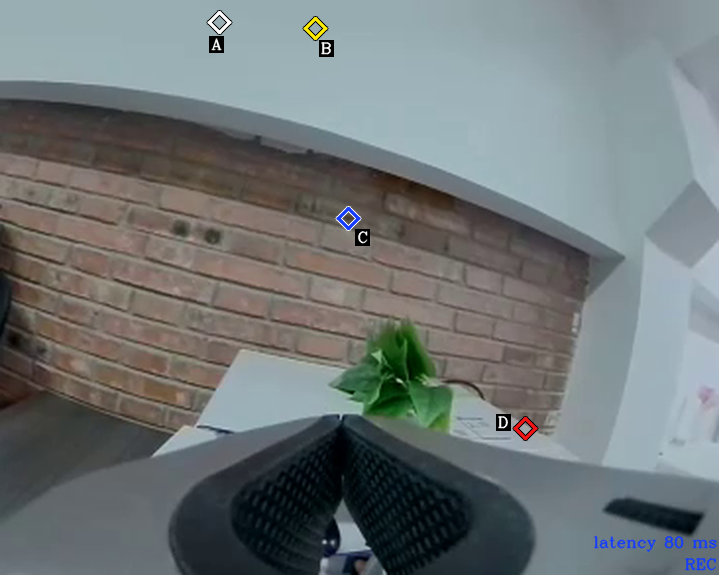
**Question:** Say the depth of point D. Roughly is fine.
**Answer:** 37cm

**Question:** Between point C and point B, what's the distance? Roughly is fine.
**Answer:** 41cm

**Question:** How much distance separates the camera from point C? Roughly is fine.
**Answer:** 63cm

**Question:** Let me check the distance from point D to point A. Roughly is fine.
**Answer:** 88cm

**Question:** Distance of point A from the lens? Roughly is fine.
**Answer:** 42cm

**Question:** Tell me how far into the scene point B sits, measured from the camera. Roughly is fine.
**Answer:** 47cm

